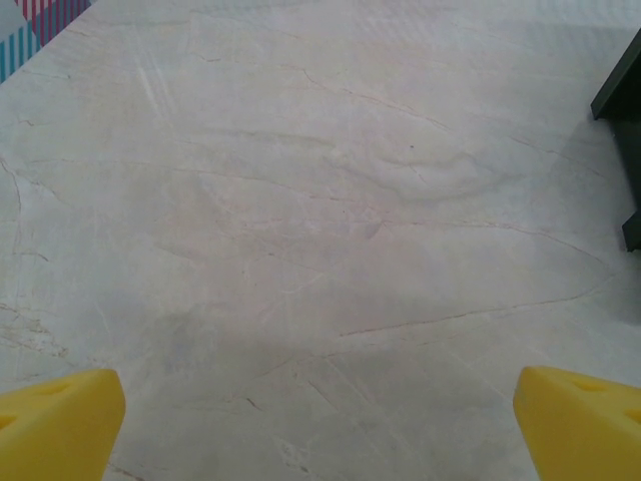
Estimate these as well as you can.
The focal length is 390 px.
Question: Depth reading at the black bin @ x=621, y=100 (cm)? Roughly is fine.
Answer: I'd say 21 cm.

Question: Which one's nearer, the surface at x=289, y=139 or the surface at x=101, y=19?
Answer: The surface at x=289, y=139 is the nearer one.

Question: Could you tell me how far apart the surface at x=279, y=444 and the surface at x=324, y=157 really are (cm)? Roughly is fine.
Answer: Straight line: 14 cm.

Question: At what distance from the camera does the surface at x=249, y=258 appear (cm)? Roughly is fine.
Answer: 17 cm, roughly.

Question: What's the distance from my viewpoint to the surface at x=537, y=106 (cm)? Roughly is fine.
Answer: It's roughly 23 cm from the lens.

Question: Work out which of the surface at x=324, y=157 and the surface at x=279, y=444 is closer to the camera.
Answer: The surface at x=279, y=444, I think.

Question: distance camera the surface at x=202, y=160
I need it in cm. Roughly is fine.
Answer: Somewhere near 21 cm.

Question: What's the distance between the black bin @ x=621, y=100 and the surface at x=249, y=258 (cm)? Roughly is fine.
Answer: I'd say 21 cm.

